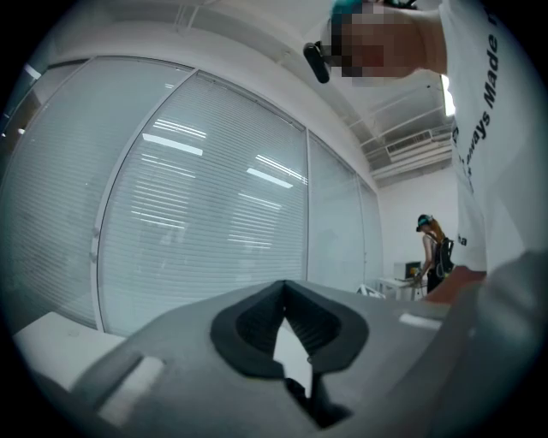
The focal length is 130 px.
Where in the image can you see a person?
[433, 248]

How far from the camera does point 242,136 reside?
875 millimetres

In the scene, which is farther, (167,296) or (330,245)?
(330,245)

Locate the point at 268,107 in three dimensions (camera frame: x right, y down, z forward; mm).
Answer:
(-72, -1164, 1104)

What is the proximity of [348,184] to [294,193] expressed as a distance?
48.95 inches

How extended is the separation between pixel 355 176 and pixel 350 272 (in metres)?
1.651

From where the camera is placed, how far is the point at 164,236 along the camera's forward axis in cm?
53.1

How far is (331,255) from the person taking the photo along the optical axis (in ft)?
4.153

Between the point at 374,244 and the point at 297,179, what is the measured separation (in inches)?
84.94

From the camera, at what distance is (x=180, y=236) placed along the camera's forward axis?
0.577 meters

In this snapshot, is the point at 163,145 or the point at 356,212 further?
the point at 356,212

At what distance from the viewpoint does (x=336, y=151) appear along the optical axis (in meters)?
1.734

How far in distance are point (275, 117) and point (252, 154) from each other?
0.613 metres

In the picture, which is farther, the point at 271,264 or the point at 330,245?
the point at 330,245

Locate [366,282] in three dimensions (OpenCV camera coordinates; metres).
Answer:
(1.513, 1.067, 1.747)

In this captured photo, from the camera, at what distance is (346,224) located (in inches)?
60.68

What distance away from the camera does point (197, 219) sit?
640 millimetres

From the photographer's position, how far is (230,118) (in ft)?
2.731
